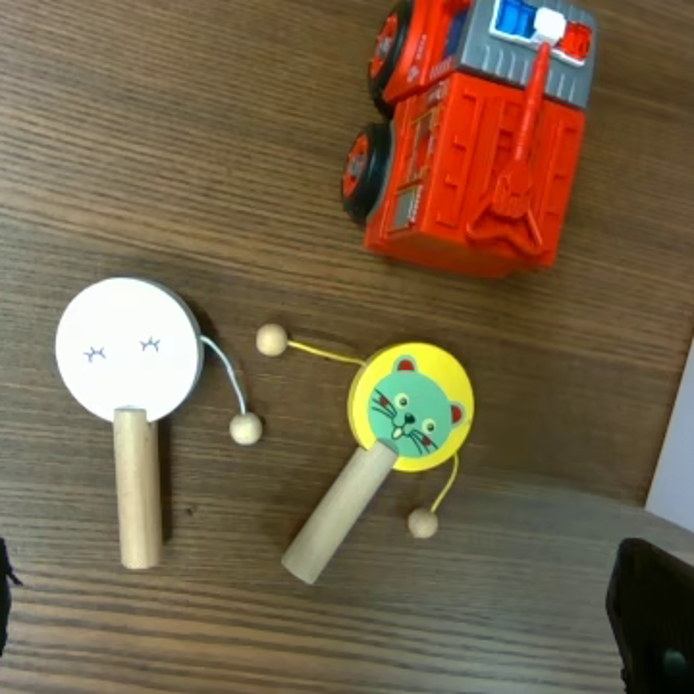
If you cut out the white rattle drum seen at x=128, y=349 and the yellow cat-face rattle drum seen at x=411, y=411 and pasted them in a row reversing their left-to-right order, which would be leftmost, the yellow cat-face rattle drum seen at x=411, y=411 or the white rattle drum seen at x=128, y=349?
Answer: the yellow cat-face rattle drum
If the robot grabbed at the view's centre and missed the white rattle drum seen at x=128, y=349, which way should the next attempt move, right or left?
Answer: left
